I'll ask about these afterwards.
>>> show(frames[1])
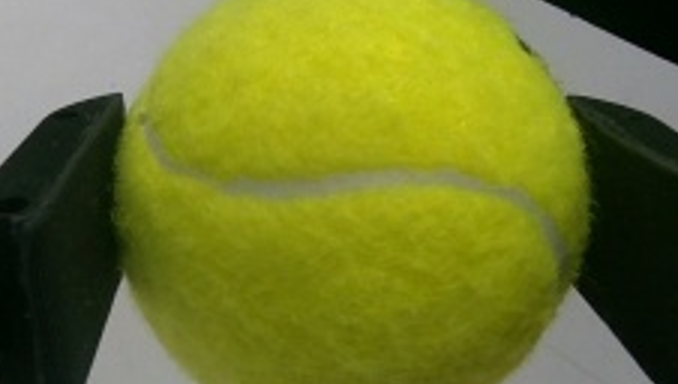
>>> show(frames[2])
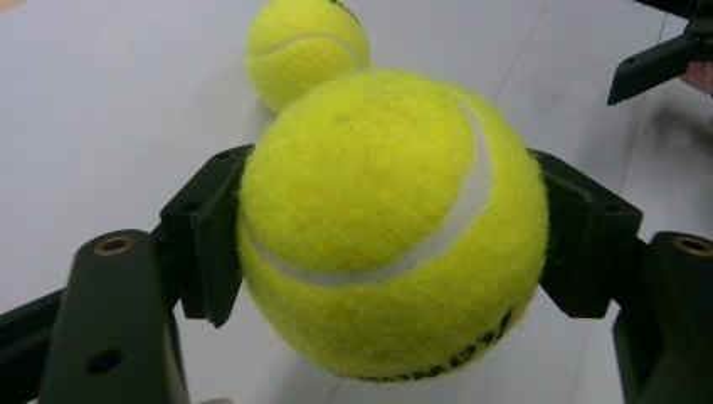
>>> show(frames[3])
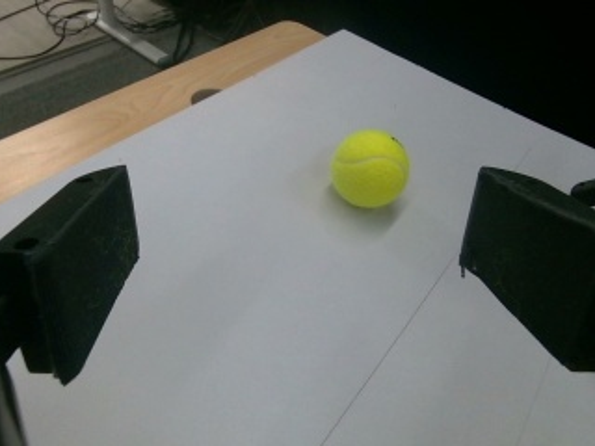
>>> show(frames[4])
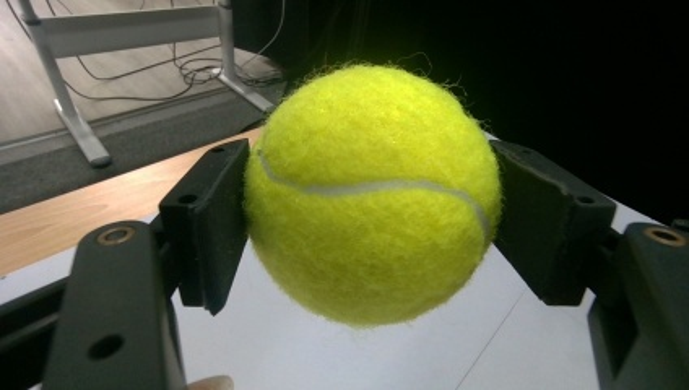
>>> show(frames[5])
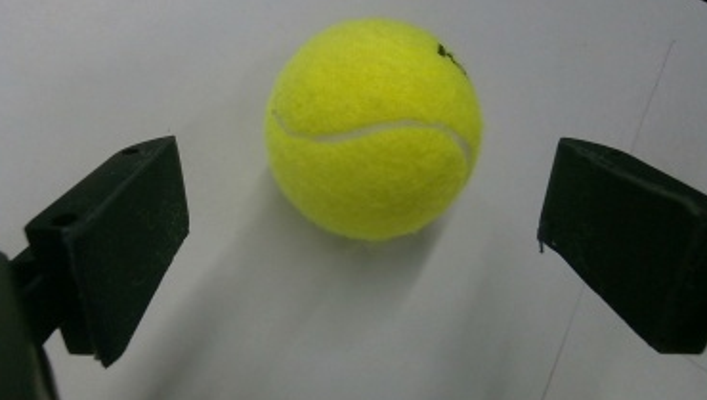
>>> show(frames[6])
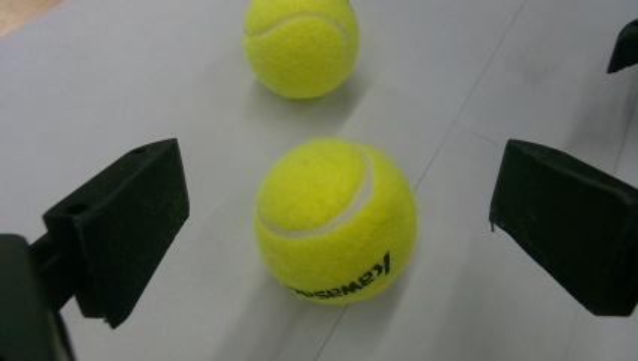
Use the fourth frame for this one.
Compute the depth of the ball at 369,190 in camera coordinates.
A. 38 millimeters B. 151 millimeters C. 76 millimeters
C.
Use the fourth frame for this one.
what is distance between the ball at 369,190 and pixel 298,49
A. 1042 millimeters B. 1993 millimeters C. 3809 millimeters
B.
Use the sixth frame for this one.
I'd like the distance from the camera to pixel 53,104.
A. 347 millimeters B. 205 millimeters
B.
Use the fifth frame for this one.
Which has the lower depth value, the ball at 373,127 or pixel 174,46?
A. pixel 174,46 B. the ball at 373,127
B.
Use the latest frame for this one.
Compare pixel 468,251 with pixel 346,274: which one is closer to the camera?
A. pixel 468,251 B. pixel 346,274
B.
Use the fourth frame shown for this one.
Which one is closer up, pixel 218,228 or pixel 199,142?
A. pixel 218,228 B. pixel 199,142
A.
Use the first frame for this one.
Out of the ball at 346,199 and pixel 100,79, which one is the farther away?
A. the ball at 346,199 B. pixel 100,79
B.
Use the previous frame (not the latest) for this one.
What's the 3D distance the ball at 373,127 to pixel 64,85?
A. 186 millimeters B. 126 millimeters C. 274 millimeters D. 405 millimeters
B.
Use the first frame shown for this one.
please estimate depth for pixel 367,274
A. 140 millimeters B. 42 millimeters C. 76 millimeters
C.
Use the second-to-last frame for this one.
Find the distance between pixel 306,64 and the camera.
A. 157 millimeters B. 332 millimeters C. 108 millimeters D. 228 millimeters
C.
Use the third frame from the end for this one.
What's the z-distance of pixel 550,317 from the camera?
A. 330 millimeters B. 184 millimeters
A.
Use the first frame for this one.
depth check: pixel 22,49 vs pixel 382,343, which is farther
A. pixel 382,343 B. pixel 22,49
B.
